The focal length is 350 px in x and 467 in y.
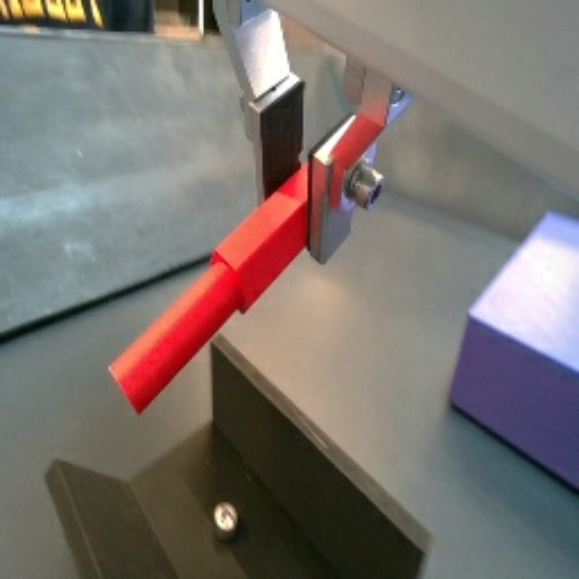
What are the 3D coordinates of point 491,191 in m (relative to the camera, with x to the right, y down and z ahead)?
(0.272, -0.096, 0.455)

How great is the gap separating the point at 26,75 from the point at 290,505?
1.134 ft

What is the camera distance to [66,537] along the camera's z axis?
123 millimetres

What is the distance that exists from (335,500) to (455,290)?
26.3 centimetres

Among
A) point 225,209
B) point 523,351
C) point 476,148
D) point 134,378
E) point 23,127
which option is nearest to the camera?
point 134,378

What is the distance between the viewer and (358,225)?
0.456m

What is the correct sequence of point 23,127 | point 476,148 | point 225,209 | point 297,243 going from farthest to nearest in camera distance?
point 476,148 → point 225,209 → point 23,127 → point 297,243

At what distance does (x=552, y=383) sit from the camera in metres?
0.185

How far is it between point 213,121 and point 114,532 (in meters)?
0.351

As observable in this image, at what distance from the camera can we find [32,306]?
0.849 ft

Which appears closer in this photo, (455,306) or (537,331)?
(537,331)

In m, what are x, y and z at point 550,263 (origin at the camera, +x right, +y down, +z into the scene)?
(0.206, -0.015, 0.269)

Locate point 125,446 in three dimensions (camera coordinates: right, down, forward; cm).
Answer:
(-8.8, 6.6, 19.5)

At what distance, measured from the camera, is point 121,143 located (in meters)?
0.337

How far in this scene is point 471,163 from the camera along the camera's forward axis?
18.47 inches

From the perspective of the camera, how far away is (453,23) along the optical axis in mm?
61

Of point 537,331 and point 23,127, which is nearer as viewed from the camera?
point 537,331

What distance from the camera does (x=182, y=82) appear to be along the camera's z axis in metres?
0.402

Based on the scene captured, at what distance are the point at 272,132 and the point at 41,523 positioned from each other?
0.169m

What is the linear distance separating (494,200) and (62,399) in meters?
0.495

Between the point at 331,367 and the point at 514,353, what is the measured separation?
11.2 centimetres

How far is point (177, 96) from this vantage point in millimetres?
392

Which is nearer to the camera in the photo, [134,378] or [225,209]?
[134,378]
